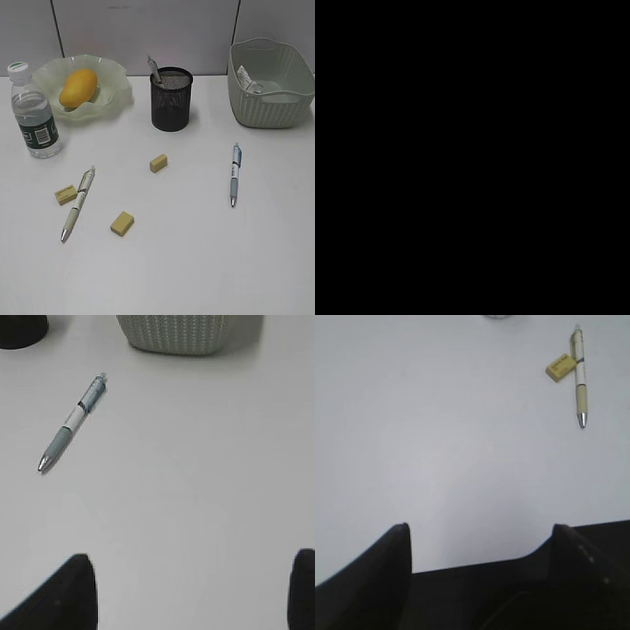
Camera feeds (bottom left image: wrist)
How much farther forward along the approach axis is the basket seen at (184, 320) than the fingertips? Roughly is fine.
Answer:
424 mm.
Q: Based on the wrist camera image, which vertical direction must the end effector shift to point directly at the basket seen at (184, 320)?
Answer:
Up.
